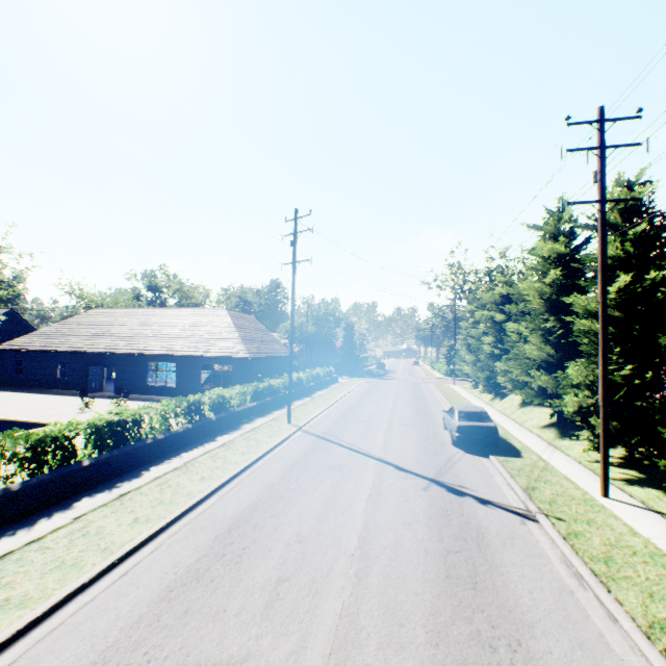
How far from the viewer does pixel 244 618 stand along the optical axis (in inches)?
205

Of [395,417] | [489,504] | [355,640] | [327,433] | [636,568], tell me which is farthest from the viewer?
[395,417]

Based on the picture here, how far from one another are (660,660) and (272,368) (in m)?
27.8

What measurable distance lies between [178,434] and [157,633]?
362 inches

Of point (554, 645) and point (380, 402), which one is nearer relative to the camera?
point (554, 645)

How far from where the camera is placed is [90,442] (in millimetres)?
10250

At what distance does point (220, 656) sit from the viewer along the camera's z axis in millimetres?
4562

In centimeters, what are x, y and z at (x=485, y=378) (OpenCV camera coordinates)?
(1295, 385, 2830)

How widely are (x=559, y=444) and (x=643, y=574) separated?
10.5m

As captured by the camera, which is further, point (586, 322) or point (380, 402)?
point (380, 402)

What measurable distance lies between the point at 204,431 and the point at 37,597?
32.1 feet

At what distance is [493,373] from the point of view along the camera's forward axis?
30.2m

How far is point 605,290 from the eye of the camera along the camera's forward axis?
10.1 metres

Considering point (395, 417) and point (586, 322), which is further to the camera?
point (395, 417)

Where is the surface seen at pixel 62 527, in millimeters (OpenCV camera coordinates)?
(-6038, 4339, 7445)

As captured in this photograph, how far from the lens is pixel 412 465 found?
488 inches

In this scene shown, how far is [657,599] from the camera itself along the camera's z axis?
572 centimetres

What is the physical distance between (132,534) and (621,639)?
29.5 ft

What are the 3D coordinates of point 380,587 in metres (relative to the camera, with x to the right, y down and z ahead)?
(0.85, 4.56, 5.97)

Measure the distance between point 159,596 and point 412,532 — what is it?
17.3 ft

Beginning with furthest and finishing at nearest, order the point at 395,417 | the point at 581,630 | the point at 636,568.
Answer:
the point at 395,417, the point at 636,568, the point at 581,630

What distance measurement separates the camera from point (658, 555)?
7.03 metres

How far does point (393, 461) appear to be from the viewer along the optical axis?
1280 centimetres
